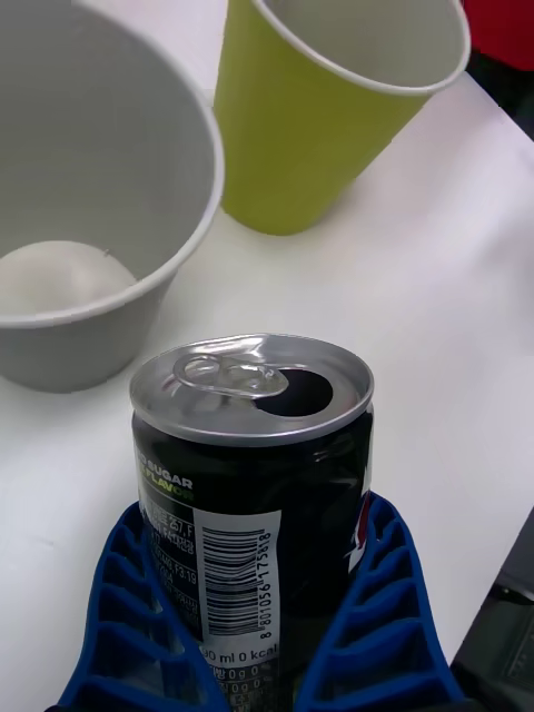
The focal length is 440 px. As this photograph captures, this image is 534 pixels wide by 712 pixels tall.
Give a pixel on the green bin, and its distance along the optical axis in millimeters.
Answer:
(324, 100), 322 millimeters

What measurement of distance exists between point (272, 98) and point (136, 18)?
36.5 cm

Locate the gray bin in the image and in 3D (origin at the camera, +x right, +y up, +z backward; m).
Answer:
(79, 211), at (-0.173, 0.136, -0.404)

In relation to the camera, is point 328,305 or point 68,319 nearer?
point 68,319

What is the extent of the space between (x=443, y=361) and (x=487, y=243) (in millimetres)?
222

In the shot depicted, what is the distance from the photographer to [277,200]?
450mm

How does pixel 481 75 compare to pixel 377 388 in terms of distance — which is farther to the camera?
pixel 481 75

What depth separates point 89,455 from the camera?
38.4 cm

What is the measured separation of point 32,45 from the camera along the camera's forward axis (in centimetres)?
26.2

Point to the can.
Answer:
(257, 490)

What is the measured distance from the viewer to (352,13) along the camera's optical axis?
42.5 cm

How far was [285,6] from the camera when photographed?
423 millimetres

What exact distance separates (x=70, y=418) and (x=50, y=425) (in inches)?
0.67

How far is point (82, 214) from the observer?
16.01 inches

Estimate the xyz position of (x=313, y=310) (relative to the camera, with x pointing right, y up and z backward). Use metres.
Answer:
(0.055, 0.055, -0.506)

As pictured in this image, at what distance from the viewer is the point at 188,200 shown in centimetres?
28.5

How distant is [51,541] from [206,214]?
296 millimetres

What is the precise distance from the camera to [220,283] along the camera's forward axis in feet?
1.57

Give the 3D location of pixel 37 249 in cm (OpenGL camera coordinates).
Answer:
(-22.1, 10.5, -42.0)

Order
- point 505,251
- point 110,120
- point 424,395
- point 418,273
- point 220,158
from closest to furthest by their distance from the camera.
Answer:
point 220,158
point 110,120
point 424,395
point 418,273
point 505,251
